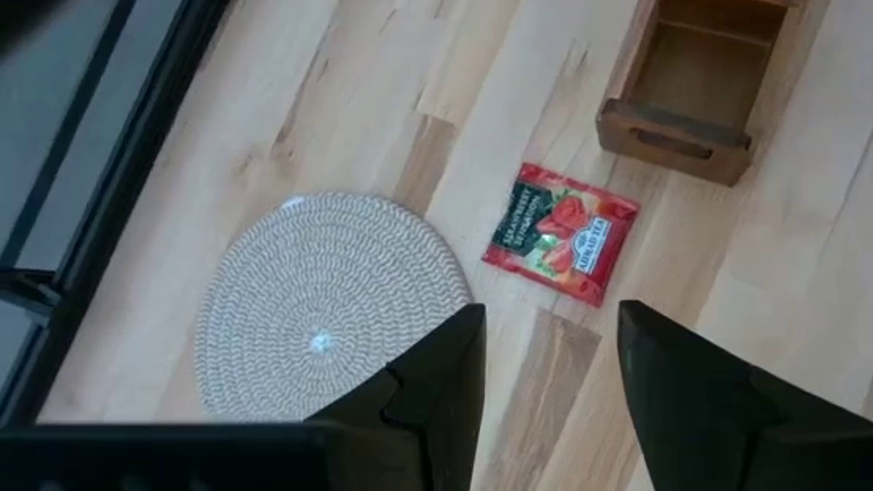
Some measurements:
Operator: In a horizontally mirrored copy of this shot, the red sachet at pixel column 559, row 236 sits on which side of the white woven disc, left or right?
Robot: Left.
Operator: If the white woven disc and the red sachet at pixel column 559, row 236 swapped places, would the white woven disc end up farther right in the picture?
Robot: Yes.
